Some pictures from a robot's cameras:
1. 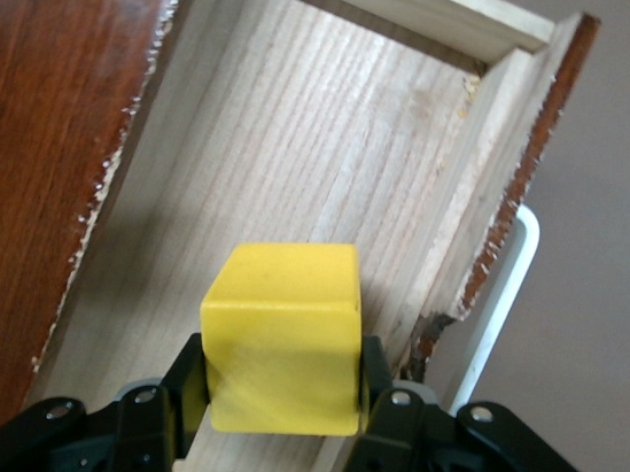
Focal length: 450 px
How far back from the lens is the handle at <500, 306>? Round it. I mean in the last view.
Approx. 0.23 m
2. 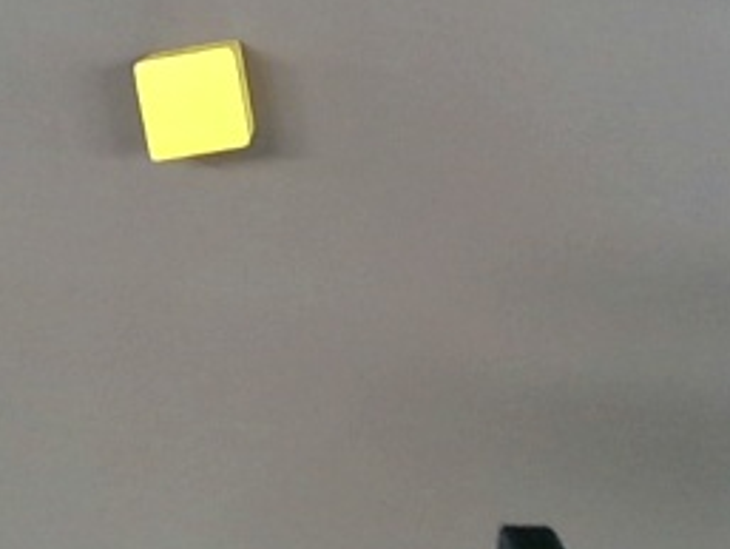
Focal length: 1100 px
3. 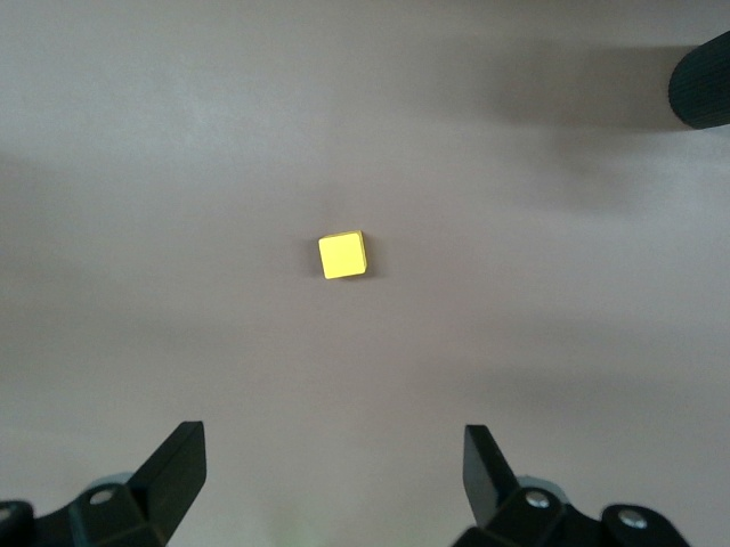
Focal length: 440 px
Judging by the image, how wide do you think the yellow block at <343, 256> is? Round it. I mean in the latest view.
Approx. 0.05 m
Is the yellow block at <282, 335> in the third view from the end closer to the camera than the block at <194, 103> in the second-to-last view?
Yes
